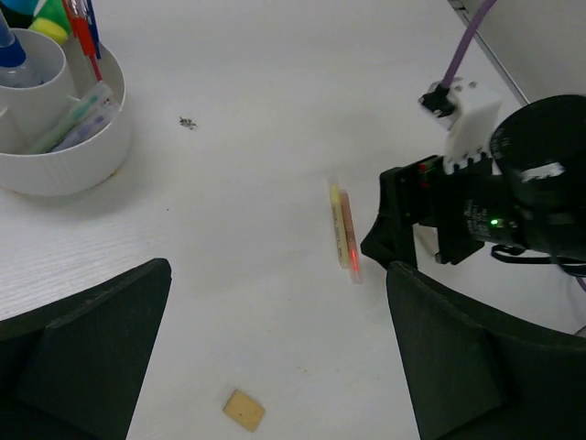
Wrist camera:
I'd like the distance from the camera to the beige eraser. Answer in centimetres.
Looks like 32.3 cm.
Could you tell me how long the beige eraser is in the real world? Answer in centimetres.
Looks like 3.5 cm.
